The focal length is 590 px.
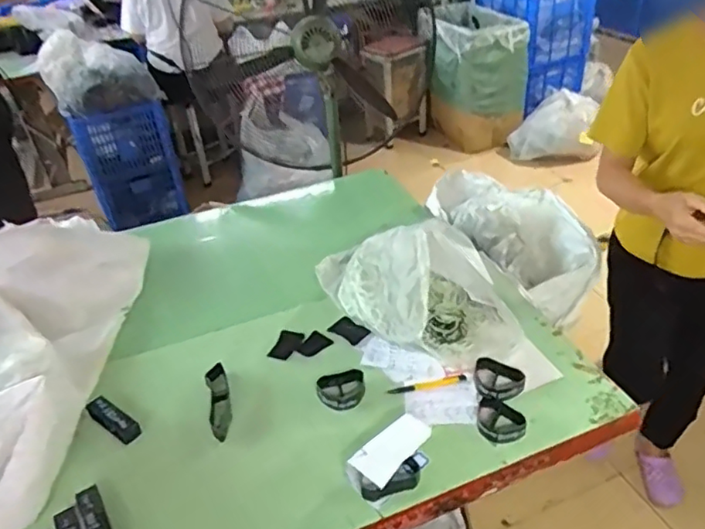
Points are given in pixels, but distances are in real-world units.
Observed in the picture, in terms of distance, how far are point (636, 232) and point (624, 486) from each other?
2.635 feet

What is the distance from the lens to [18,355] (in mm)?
1126

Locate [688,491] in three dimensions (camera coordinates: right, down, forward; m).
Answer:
(0.950, 0.641, 1.633)

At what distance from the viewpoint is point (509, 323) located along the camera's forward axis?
3.795ft

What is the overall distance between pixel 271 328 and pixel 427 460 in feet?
1.455

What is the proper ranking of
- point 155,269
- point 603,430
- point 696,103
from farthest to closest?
point 155,269 → point 696,103 → point 603,430

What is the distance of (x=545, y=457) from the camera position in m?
0.923

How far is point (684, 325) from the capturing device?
133.5cm

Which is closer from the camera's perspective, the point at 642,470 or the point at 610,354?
the point at 610,354

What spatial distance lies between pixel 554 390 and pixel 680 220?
1.163 ft

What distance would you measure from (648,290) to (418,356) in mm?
578

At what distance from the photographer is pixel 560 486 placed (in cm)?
166.5

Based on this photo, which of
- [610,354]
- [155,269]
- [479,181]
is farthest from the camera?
[155,269]

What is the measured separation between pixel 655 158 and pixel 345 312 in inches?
27.89

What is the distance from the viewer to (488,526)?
5.309 ft

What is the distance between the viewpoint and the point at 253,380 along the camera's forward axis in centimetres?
113.1

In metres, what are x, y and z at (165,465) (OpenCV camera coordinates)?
(-0.307, 0.332, 0.982)

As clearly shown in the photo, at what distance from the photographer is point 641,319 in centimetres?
132.3

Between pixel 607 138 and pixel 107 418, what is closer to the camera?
pixel 107 418

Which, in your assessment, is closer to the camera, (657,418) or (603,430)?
(603,430)

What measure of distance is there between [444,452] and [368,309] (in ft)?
1.119

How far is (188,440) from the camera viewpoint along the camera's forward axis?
1.015m

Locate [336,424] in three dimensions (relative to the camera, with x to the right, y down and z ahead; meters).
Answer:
(-0.027, 0.276, 1.016)
